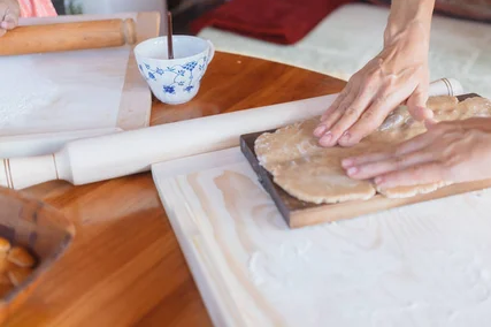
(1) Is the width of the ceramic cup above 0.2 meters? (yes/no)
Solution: No.
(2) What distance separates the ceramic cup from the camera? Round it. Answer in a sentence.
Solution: It's roughly 1.3 meters from the lens.
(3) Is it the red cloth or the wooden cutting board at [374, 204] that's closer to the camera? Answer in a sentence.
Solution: The nearer one is the wooden cutting board.
